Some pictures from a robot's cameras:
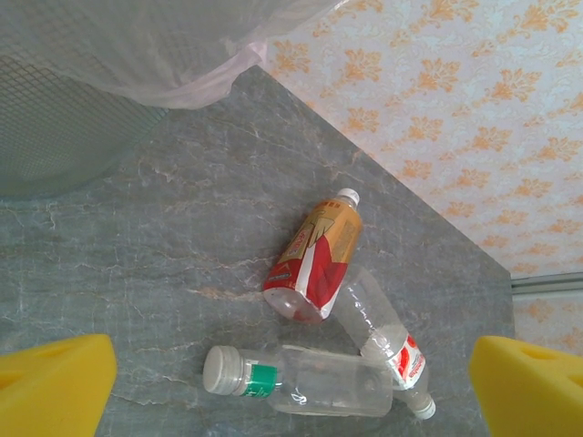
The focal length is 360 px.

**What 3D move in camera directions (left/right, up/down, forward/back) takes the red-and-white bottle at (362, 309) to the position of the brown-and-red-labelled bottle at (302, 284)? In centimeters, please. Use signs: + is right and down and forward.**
[-7.3, -4.1, -6.2]

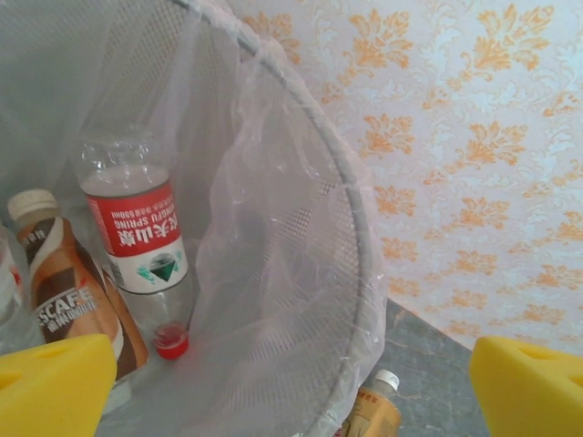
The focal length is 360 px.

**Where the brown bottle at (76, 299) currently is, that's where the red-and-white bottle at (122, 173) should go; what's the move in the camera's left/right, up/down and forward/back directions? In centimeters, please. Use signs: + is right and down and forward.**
[-4.1, 9.2, 1.3]

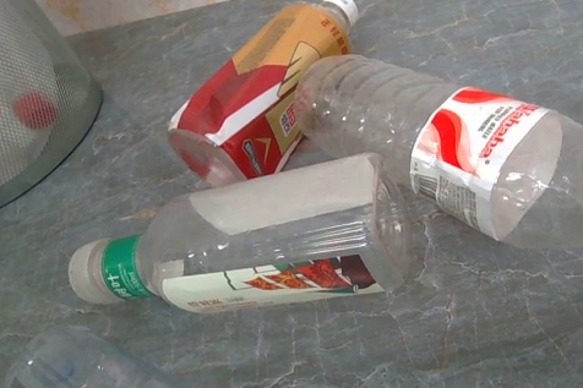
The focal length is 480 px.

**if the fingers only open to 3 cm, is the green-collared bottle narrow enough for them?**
no

